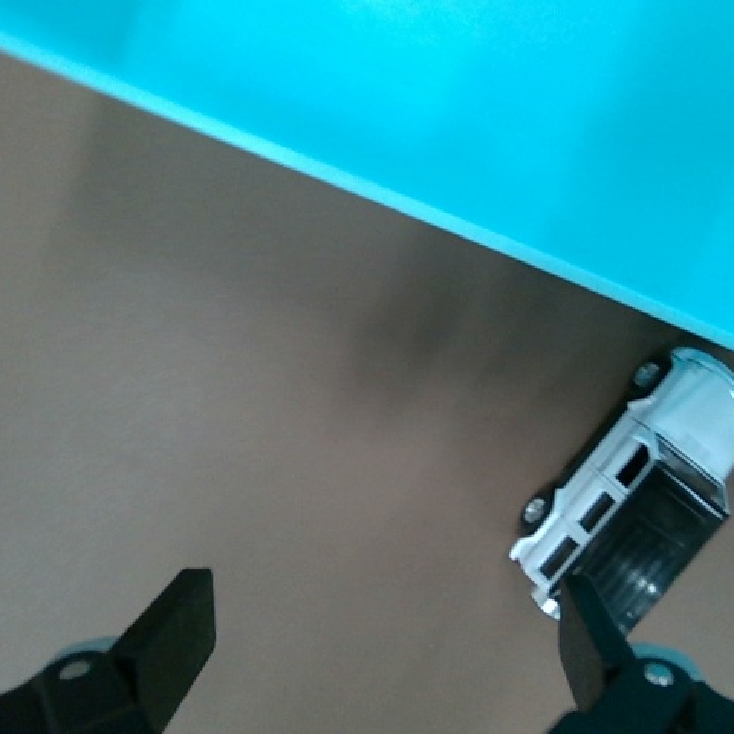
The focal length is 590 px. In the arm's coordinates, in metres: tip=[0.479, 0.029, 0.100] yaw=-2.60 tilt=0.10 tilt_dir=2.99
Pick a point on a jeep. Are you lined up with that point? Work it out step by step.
Jeep: at (641, 482)
Spot straight below the gripper: (386, 459)
Gap right in the picture ~ 0.104 m
Gap up in the picture ~ -0.002 m
Picture right, in the arm's axes = (cos(yaw), sin(yaw)) = (cos(-2.60), sin(-2.60)) = (-0.857, -0.516)
Picture up, in the arm's axes = (-sin(yaw), cos(yaw)) = (0.516, -0.857)
Move = gap right * picture right + gap up * picture up = 0.104 * (-0.857, -0.516) + (-0.002) * (0.516, -0.857) = (-0.090, -0.052) m
Target = tip + move = (0.479, 0.029) + (-0.090, -0.052) = (0.389, -0.023) m
Length of the move = sqrt((-0.090)**2 + (-0.052)**2) = 0.104 m
Lined up (within 0.02 m)? 0.104 >= 0.02, so no
